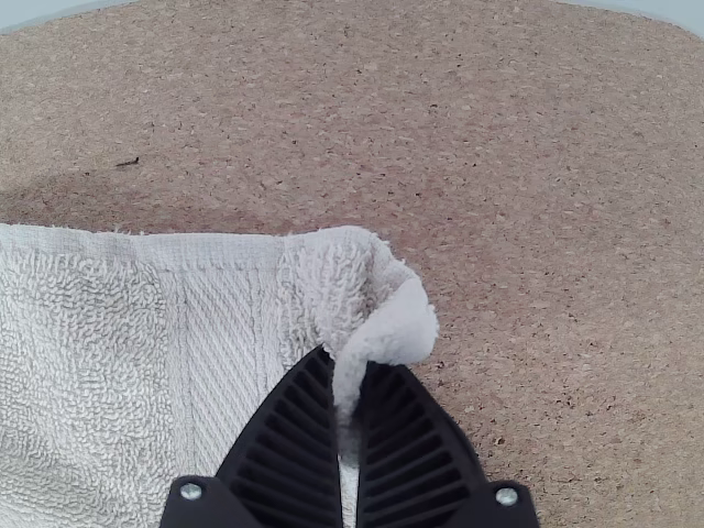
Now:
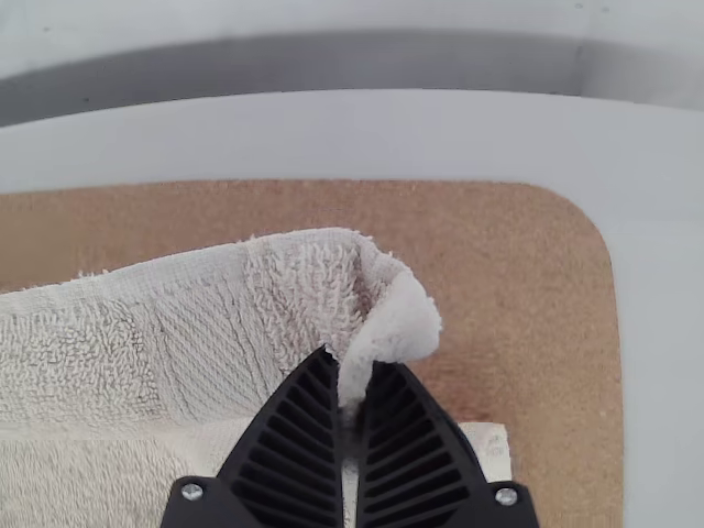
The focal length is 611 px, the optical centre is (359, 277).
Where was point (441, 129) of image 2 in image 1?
out of view
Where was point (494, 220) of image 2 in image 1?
[643, 80]
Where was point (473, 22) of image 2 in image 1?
out of view
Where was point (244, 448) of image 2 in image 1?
on the gripper
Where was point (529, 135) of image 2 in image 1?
out of view
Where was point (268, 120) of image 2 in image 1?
out of view
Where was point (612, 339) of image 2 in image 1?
out of view
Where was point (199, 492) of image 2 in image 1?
on the gripper
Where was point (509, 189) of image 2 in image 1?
[656, 34]
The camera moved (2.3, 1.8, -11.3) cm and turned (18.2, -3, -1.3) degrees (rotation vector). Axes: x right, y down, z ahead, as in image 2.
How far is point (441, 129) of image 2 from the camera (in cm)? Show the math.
Same point in image 1: out of view, so can't triangulate
Estimated depth: about 27.7 cm
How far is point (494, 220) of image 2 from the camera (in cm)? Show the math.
Same point in image 1: (643, 80)
Lens distortion: too large to triangulate
Estimated depth: about 24.9 cm
